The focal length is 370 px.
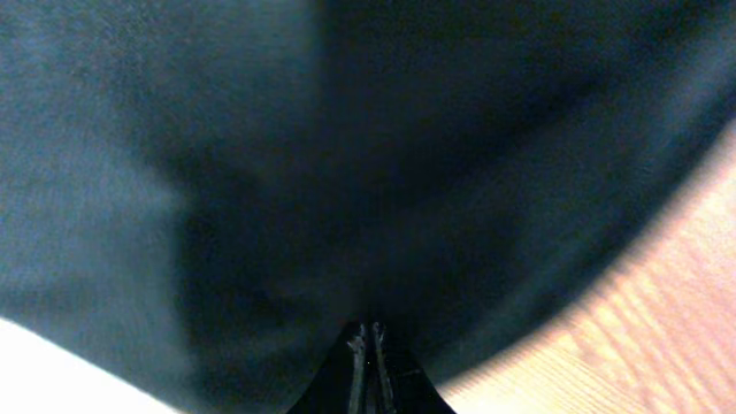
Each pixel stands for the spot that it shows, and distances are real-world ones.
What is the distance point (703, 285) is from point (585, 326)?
9.7 centimetres

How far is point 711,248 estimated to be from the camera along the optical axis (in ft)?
0.831

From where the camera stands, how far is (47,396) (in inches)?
6.89

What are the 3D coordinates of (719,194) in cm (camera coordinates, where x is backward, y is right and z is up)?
(-23.9, 22.5, 0.8)

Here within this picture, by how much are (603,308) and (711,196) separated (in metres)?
0.099

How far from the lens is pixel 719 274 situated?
263 mm

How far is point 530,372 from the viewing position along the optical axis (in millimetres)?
248

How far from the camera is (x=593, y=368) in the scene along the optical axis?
26.2 centimetres

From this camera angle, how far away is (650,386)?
0.285 meters

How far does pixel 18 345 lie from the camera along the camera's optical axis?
16.5 cm

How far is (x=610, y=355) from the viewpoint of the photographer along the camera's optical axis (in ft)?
0.862

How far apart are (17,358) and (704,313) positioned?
41.9 cm

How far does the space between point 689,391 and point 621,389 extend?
0.074 meters

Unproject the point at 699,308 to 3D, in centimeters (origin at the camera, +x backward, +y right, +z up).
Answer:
(-27.0, 24.0, -7.4)

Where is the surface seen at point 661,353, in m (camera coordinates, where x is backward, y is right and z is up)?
(-0.276, 0.217, -0.109)

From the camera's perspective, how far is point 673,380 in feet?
0.949
